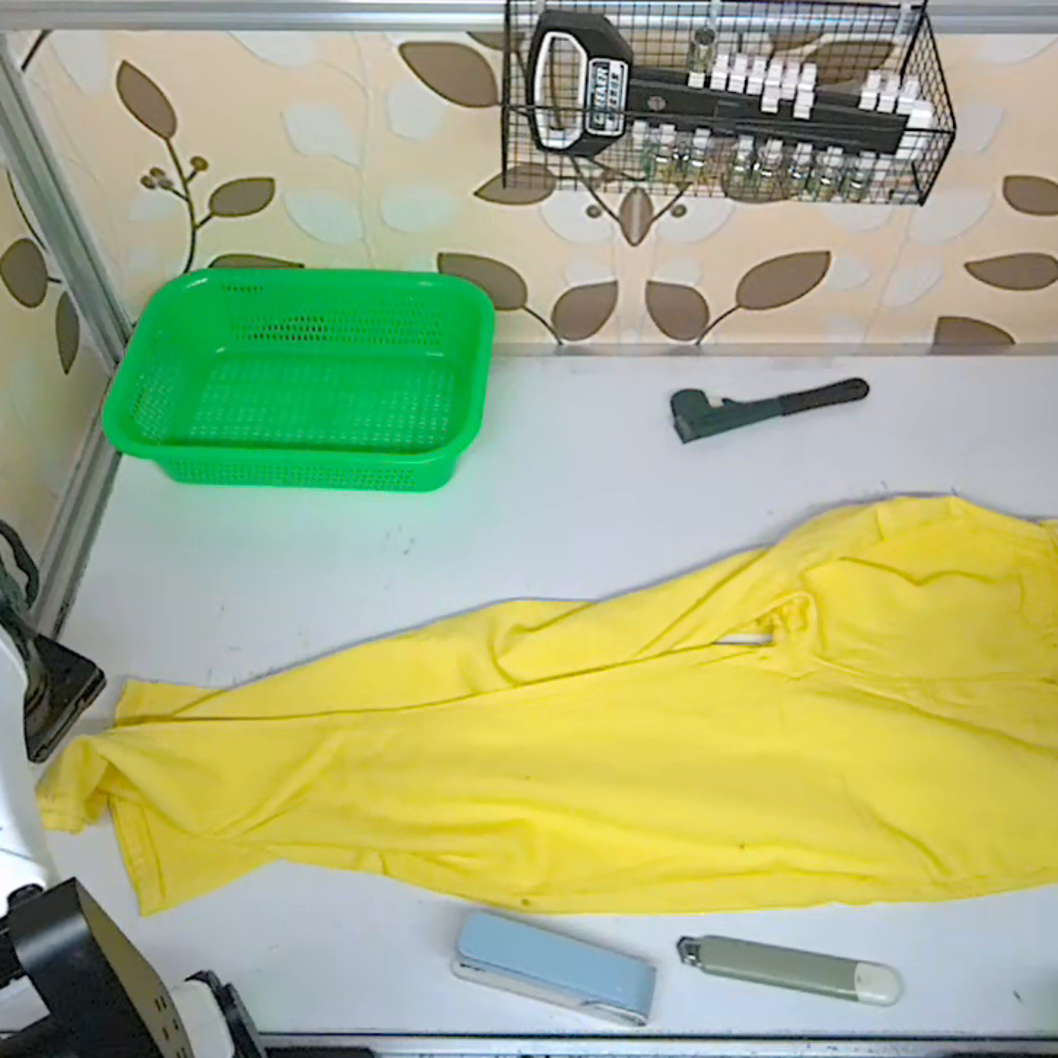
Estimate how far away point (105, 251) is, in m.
1.171
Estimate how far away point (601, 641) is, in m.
0.981
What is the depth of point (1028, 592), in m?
1.004
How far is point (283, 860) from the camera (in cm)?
86.9
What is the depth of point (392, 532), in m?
1.076
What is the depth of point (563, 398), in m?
1.213
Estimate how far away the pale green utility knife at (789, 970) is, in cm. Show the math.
Endpoints: (676, 951), (902, 988)
Actual span ≈ 16.9 cm
Apparent span = √((902 - 676)² + (988 - 951)²) = 229 px
Focal length ≈ 1070 px
Depth = focal length × actual span / apparent span = 1070 × 16.9 / 229 = 79.0 cm
